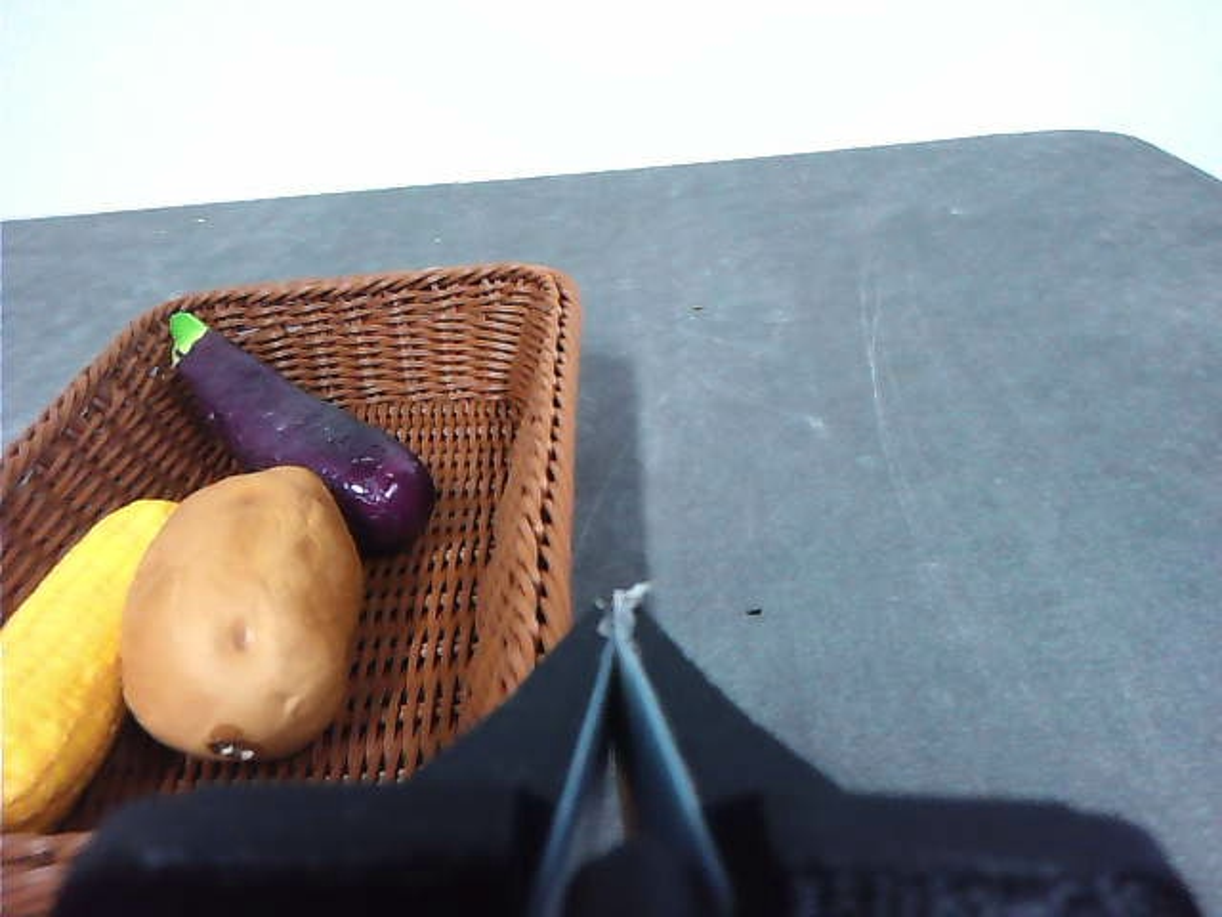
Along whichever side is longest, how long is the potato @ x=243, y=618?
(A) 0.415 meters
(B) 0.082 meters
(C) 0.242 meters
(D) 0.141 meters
(B)
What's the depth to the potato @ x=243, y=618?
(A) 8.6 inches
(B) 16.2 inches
(A)
